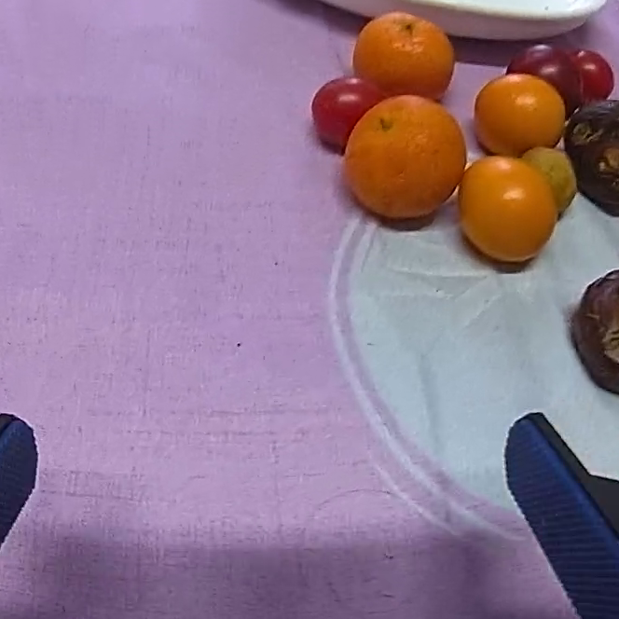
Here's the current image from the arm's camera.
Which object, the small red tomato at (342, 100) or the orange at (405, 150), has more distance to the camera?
small red tomato
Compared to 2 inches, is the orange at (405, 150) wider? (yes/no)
No
